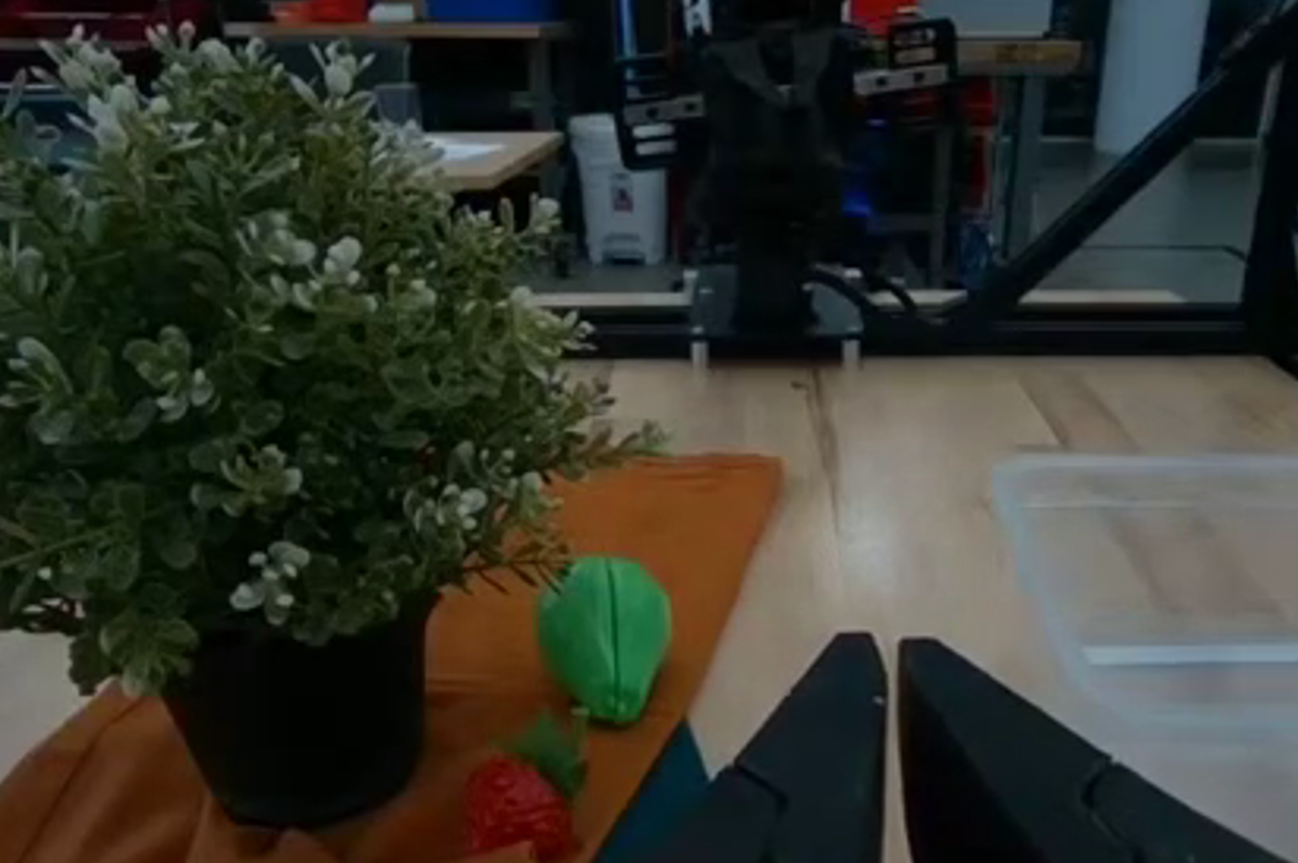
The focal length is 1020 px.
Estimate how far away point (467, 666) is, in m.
0.384
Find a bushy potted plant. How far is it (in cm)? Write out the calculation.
Position in the image: (218, 414)
Edge pixels: (74, 678), (361, 61)
Size in pixels = sqrt((361 - 74)^2 + (678 - 61)^2) = 680 px
Real size ≈ 15.1 cm
Depth = focal length * real size / size in pixels = 1020 * 15.1 / 680 = 22.6 cm
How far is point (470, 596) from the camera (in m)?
0.428
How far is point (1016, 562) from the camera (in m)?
0.469
